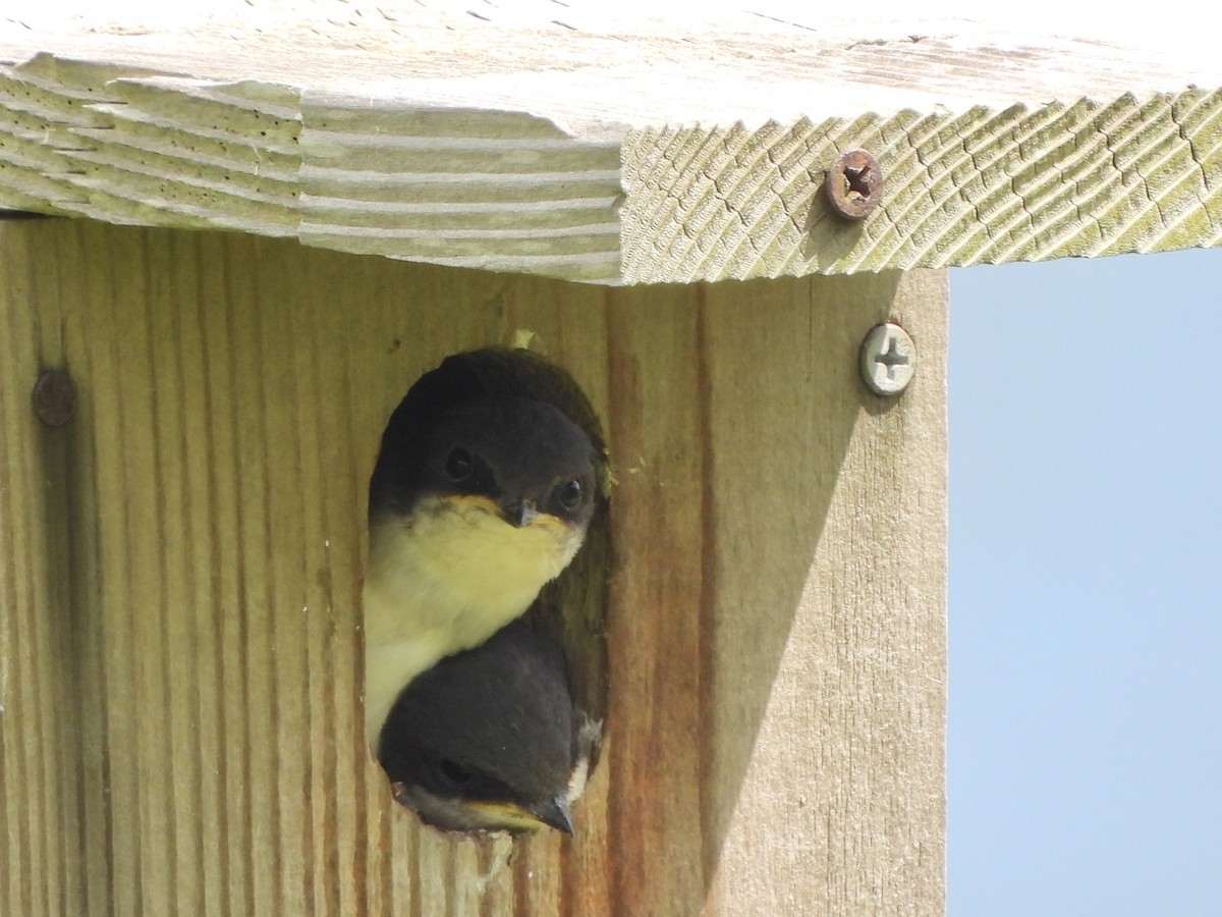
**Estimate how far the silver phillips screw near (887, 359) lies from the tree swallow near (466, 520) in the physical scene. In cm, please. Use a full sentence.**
The distance from the tree swallow near (466, 520) to the silver phillips screw near (887, 359) is 6.5 cm.

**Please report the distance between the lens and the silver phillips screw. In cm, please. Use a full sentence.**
The camera is separated from the silver phillips screw by 34.5 cm.

